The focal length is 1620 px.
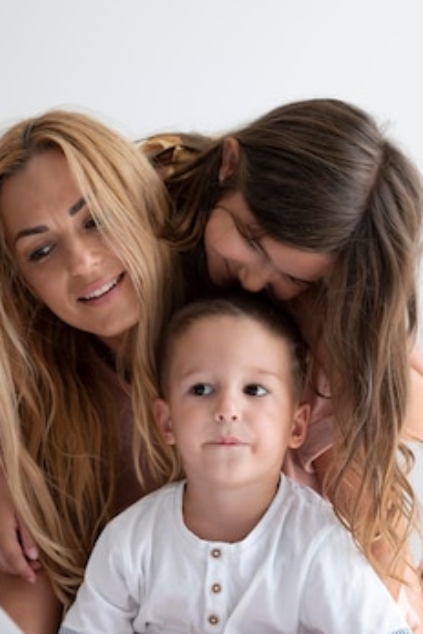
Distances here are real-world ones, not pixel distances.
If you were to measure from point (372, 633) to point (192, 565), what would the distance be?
21 centimetres

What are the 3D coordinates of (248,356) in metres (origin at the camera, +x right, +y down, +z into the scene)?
(0.04, 0.04, 1.69)

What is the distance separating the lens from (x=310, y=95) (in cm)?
310

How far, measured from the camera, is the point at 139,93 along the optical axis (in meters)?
3.09

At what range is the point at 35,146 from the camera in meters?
1.90

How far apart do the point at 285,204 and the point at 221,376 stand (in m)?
0.21

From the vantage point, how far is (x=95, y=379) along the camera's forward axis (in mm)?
1994

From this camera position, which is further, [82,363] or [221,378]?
[82,363]

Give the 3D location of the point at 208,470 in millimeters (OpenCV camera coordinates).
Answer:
(-3, 160, 1686)

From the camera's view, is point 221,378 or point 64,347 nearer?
point 221,378

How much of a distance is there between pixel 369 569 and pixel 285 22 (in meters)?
1.69

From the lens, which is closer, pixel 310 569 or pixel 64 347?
pixel 310 569

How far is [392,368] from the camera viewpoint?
178cm

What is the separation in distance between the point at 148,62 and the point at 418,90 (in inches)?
20.7

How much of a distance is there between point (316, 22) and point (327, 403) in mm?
1451

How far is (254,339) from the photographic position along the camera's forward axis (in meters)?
1.70

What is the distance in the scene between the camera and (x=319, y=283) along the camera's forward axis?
5.96 feet

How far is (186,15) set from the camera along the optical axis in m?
3.12

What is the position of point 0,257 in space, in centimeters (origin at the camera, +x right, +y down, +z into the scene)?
(-25, -7, 192)

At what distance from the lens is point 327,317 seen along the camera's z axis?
178cm

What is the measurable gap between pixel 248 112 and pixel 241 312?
4.72 feet
